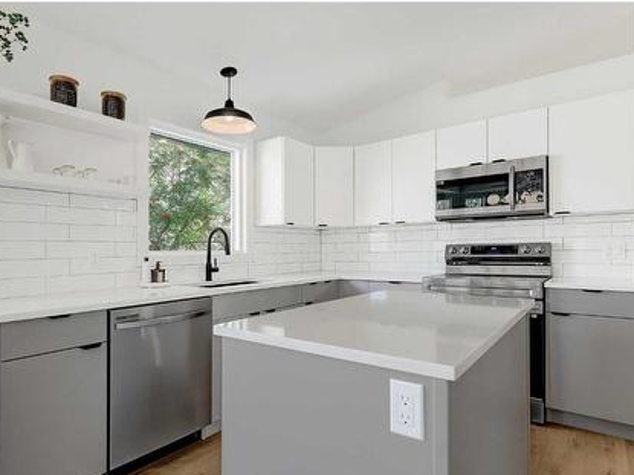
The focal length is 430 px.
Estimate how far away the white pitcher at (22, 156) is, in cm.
222.5
